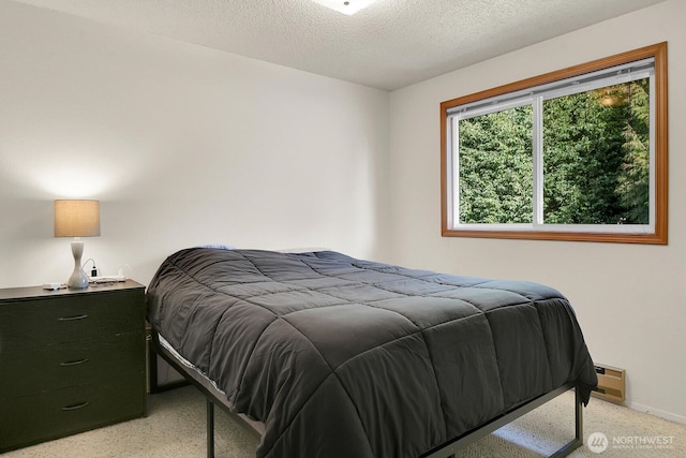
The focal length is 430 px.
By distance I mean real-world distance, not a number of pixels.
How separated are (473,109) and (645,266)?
178 centimetres

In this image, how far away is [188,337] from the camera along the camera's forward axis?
2008mm

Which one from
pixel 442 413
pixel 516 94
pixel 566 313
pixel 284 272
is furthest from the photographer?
pixel 516 94

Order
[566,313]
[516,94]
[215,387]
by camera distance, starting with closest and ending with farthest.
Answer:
[215,387], [566,313], [516,94]

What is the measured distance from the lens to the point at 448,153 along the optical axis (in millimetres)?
3848

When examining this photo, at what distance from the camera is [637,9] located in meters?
2.60

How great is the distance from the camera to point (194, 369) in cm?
200

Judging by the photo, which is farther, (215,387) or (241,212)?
(241,212)

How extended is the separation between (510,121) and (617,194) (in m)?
1.00

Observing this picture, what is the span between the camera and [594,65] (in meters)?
2.82

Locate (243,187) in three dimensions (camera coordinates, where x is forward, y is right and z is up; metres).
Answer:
(3.38, -0.78, 0.33)

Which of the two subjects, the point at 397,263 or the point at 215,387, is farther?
the point at 397,263

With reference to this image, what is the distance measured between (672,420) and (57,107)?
162 inches

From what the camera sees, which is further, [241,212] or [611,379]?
[241,212]

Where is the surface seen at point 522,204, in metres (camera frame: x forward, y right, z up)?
(3.36, 1.41, 0.19)

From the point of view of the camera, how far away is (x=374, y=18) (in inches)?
107

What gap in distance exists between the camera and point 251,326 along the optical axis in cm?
158

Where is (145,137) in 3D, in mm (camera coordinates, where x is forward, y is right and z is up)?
(2947, -1366, 629)

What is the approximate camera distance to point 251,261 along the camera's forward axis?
2.77m

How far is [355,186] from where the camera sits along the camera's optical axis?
4.09 m

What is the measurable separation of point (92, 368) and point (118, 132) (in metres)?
1.50

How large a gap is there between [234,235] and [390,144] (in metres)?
1.93

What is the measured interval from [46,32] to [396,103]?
9.47 feet
